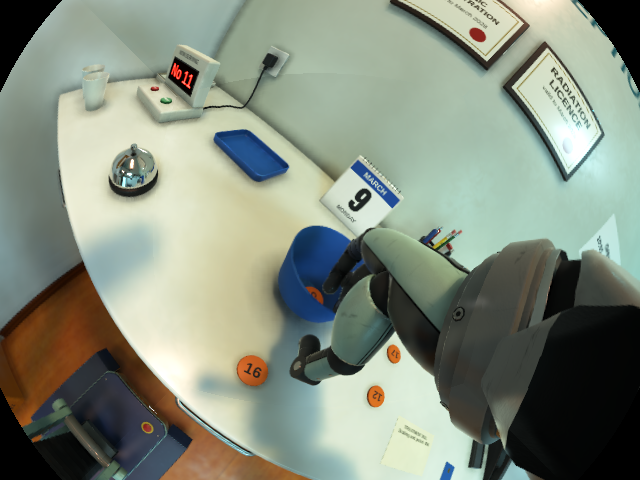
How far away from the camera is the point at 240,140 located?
1.428 ft

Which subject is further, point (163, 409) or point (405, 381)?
point (163, 409)

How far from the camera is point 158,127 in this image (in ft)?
1.01

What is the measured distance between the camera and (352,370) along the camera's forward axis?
0.10 meters

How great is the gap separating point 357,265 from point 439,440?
410 mm

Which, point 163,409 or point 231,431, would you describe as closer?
point 231,431

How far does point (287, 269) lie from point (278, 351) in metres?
0.10

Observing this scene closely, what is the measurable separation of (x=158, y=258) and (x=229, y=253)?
97mm

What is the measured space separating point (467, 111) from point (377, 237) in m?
0.48

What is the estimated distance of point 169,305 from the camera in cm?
18.2

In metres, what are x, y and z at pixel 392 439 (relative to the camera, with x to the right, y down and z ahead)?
(0.111, 0.305, 0.208)

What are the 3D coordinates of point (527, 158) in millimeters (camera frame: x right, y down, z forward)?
(501, -197, 309)

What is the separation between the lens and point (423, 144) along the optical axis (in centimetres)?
43.0

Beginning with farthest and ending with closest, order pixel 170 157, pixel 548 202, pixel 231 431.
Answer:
pixel 548 202, pixel 170 157, pixel 231 431

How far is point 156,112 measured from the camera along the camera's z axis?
300 millimetres

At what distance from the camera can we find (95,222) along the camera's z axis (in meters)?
0.16

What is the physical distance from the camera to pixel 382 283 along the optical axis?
85 millimetres

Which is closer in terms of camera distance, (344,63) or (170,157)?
(170,157)

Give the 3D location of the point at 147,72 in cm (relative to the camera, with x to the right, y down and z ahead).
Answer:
(-55.5, -53.9, 36.3)

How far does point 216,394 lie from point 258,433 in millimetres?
62

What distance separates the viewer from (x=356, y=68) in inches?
15.88

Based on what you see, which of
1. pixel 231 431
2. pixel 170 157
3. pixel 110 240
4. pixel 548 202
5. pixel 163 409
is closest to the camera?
pixel 231 431

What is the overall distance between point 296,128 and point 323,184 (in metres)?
0.20
